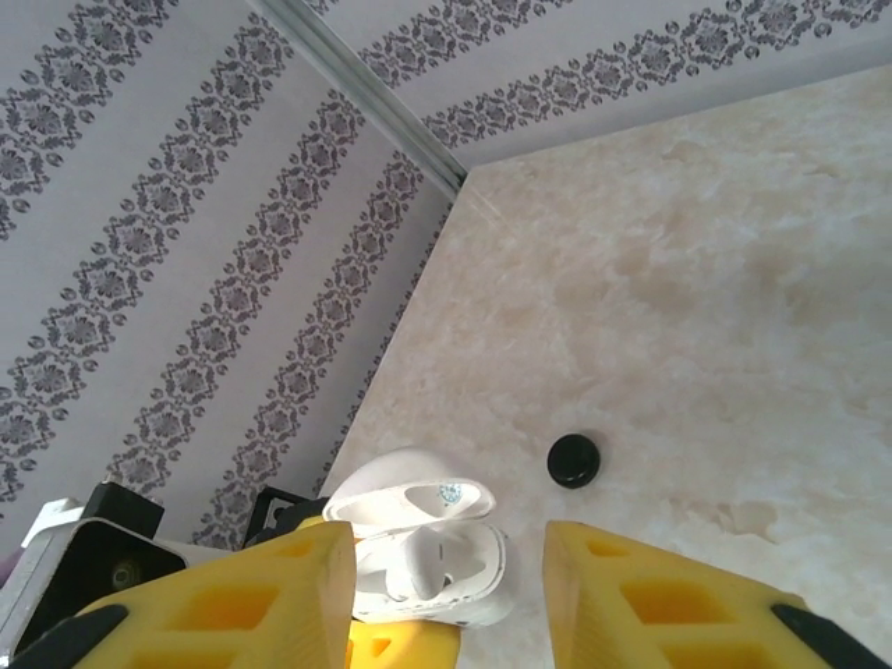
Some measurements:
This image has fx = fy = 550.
The lateral offset of the white earbud from the gripper fingertips is 0.8 centimetres left.
For pointing at the white earbud, the required shift in the wrist image is down.
In the pointing direction, the distance still to close between the jaws and the white earbud is 2.2 centimetres.
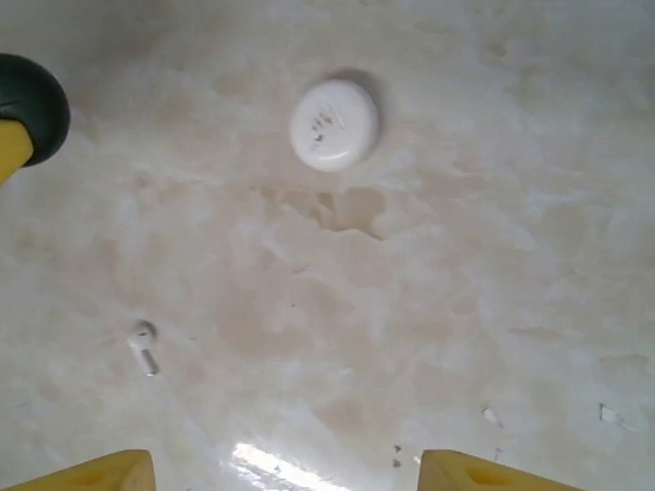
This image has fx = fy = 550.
The lateral offset of the small white round disc from the gripper fingertips is 2.7 centimetres right.
For pointing at the small white round disc, the required shift in the wrist image is up.
In the pointing direction, the distance still to close between the jaws and the small white round disc is 22.3 centimetres.
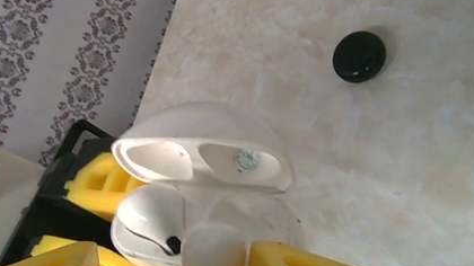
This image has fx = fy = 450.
The lateral offset of the white earbud @ (151, 212) from the gripper fingertips is 0.6 centimetres left.
In the pointing direction, the distance still to close between the jaws and the white earbud @ (151, 212) is 1.6 centimetres.
